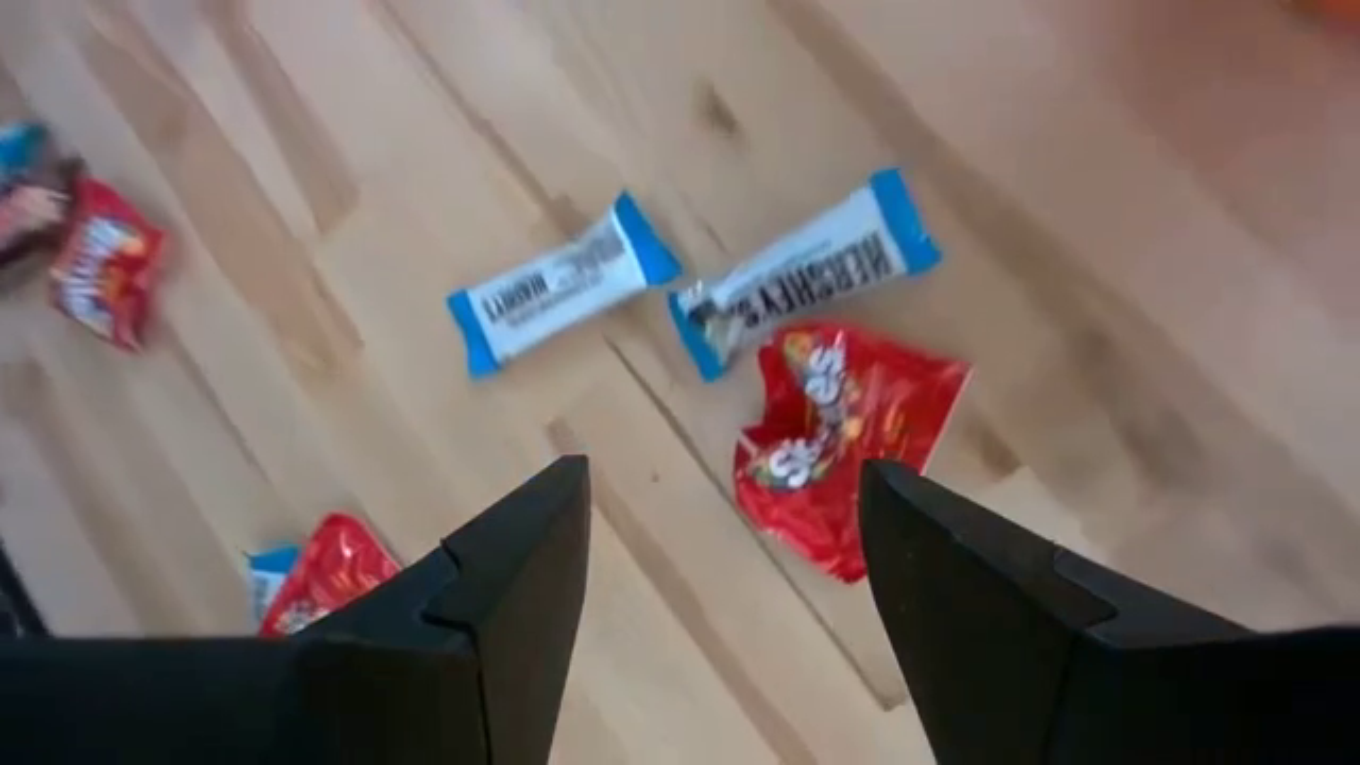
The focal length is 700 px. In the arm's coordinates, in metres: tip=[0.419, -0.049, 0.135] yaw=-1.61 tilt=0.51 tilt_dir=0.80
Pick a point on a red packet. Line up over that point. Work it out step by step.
Red packet: pixel (848, 434)
Where the gripper would land: (852, 429)
Gap right in the picture ≈ -0.002 m
Gap up in the picture ≈ -0.002 m
Picture right, in the arm's axes = (cos(yaw), sin(yaw)) = (cos(-1.61), sin(-1.61)) = (-0.039, -0.999)
Picture up, in the arm's axes = (-sin(yaw), cos(yaw)) = (0.999, -0.039)
Move = gap right × picture right + gap up × picture up = -0.002 × (-0.039, -0.999) + (-0.002) × (0.999, -0.039) = (-0.002, 0.002) m
Goal = tip + move = (0.419, -0.049) + (-0.002, 0.002) = (0.417, -0.047) m
Distance to move = √((-0.002)² + 0.002²) = 0.003 m
Lined up before moving (within 0.02 m)? 0.003 < 0.02, so yes
